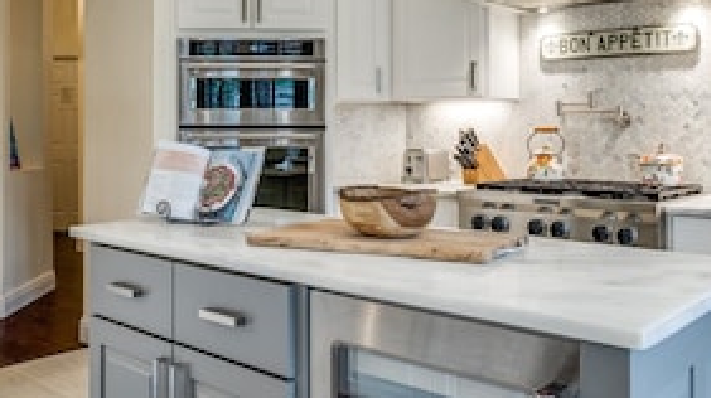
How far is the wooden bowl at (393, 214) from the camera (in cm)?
178.3
